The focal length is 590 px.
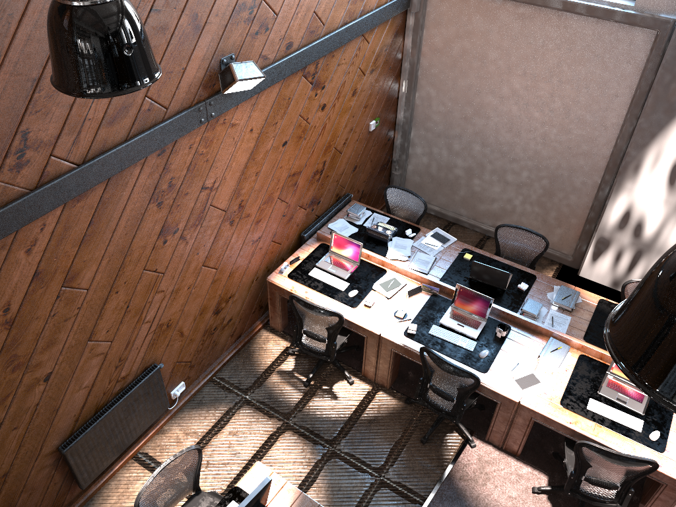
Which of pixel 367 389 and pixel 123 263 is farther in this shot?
pixel 367 389

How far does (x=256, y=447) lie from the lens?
5437 millimetres

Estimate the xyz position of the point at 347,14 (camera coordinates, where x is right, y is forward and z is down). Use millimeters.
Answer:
(94, 5743, -2341)

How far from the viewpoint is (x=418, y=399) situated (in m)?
5.38

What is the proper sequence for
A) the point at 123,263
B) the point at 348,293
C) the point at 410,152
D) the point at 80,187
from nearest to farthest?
the point at 80,187 < the point at 123,263 < the point at 348,293 < the point at 410,152

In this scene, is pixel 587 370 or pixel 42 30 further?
pixel 587 370

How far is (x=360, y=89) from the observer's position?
258 inches

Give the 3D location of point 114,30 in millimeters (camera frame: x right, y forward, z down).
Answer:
(-862, 2259, -860)

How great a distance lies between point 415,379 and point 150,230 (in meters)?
3.12

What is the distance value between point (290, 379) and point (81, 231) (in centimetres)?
284

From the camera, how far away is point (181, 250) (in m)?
4.91

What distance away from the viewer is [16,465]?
422cm

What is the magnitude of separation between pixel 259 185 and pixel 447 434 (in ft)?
9.77

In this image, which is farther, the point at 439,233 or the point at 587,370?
the point at 439,233

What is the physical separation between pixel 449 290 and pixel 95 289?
3364mm

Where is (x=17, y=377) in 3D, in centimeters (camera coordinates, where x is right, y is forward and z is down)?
(-215, 393, 83)

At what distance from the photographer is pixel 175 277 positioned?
498 centimetres

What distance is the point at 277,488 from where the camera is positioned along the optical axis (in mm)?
4366

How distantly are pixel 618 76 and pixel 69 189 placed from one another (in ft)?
17.5

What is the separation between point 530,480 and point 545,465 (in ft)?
0.77

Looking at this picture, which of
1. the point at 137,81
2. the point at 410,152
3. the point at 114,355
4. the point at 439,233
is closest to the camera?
the point at 137,81

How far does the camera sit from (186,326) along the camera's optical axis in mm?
5391

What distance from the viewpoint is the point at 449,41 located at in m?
6.82
